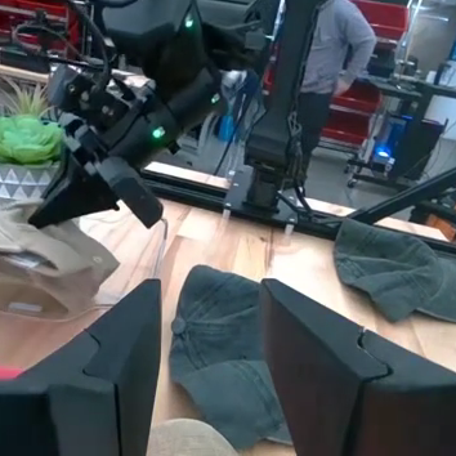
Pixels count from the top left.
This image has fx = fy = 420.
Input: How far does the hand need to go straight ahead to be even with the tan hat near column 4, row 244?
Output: 21.0 centimeters.
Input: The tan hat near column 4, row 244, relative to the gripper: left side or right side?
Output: Left.
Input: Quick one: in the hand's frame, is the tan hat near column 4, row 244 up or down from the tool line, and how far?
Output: 6.9 centimeters down.
